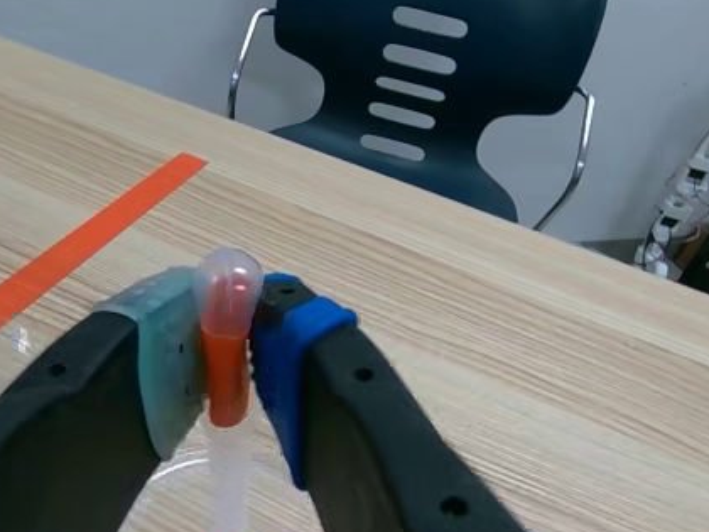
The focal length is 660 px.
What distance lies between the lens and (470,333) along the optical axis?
1.109 ft

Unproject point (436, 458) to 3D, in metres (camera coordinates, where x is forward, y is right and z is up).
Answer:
(0.069, 0.008, -0.020)

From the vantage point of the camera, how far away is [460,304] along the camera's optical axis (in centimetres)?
35.4

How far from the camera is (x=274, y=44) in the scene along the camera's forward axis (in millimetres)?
1052

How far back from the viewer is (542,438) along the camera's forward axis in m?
0.295

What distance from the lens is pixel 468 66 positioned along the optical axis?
3.222ft

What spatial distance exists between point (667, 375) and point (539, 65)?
0.686 meters

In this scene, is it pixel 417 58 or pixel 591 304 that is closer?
pixel 591 304

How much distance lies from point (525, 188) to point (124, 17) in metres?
0.907

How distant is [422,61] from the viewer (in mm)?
1001

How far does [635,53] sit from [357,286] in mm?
1218

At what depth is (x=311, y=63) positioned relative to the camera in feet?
3.310

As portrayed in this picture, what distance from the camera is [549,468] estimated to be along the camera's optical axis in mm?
281

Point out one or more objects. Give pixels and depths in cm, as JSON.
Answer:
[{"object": "pipette", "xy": [228, 461], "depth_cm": 11.6}]

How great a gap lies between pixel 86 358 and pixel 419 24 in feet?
3.198

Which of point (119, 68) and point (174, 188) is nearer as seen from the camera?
point (174, 188)

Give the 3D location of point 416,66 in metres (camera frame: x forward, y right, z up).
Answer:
(1.005, 0.090, 0.297)

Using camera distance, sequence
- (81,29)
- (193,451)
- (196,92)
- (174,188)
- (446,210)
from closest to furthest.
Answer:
1. (193,451)
2. (174,188)
3. (446,210)
4. (81,29)
5. (196,92)
